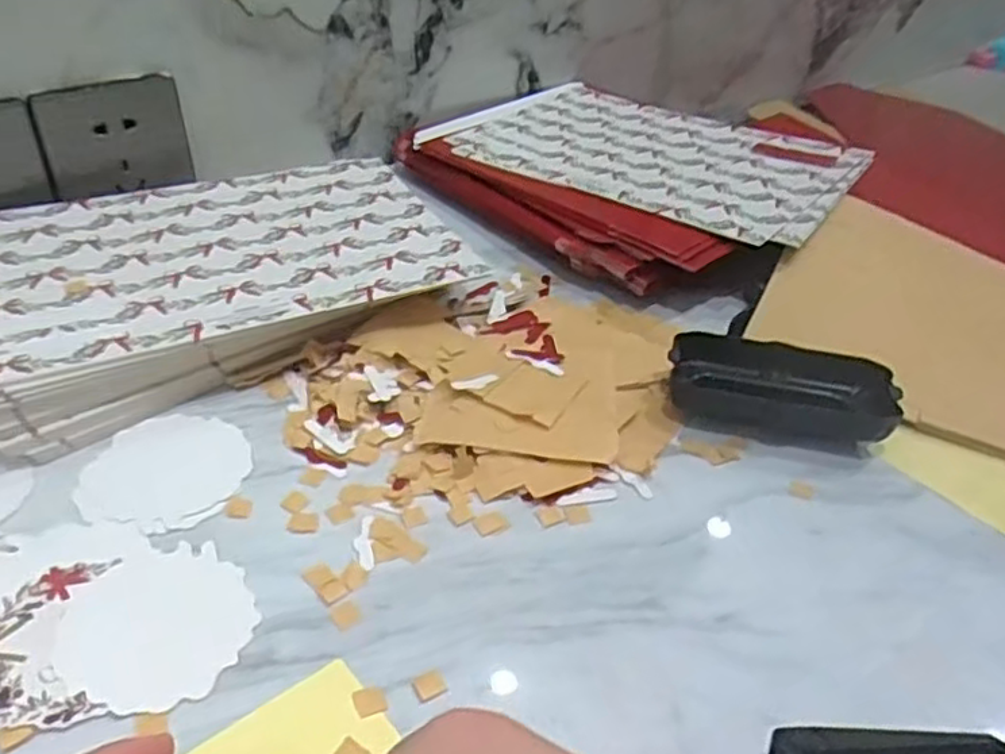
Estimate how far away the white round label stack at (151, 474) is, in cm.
37.2
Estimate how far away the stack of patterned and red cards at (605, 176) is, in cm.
60.1
